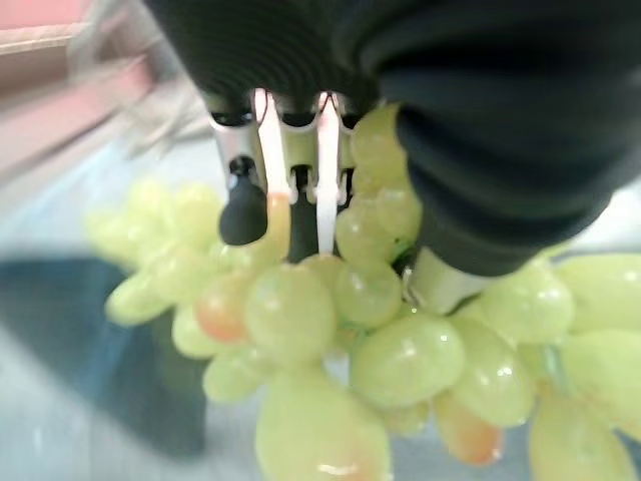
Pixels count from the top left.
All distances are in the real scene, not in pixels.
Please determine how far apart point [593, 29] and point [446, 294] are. 6 centimeters
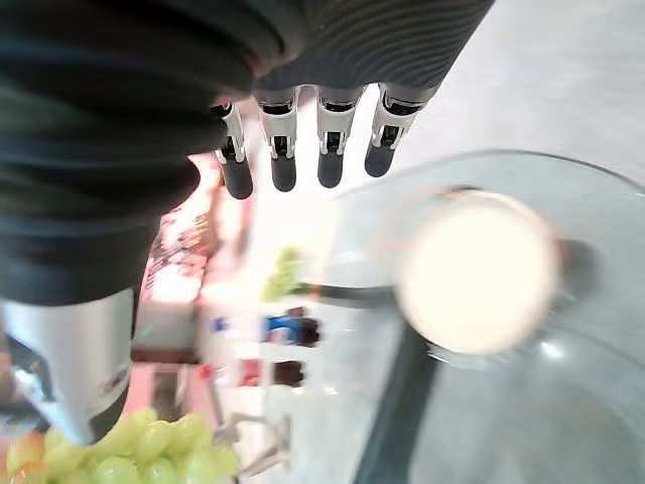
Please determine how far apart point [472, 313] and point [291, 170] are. 32 centimeters
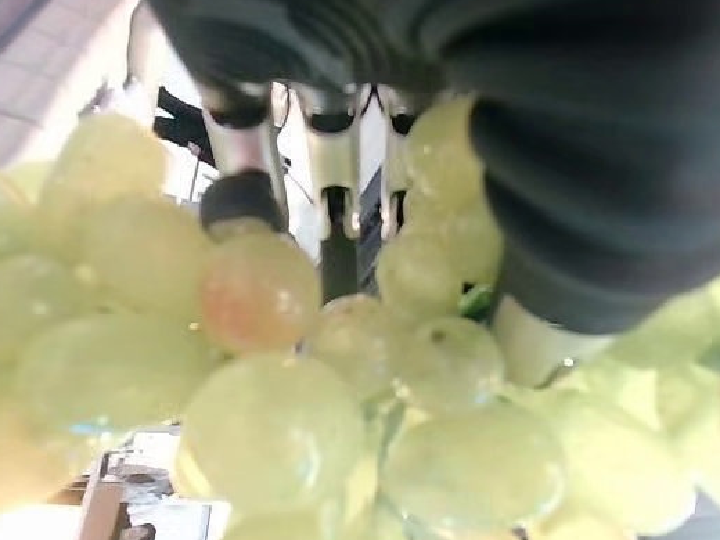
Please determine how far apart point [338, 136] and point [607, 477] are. 11 centimeters
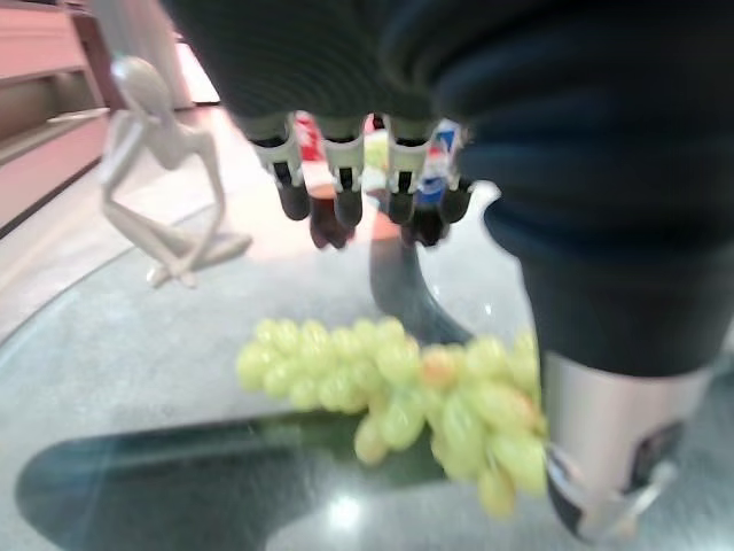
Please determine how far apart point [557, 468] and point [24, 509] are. 31 centimeters
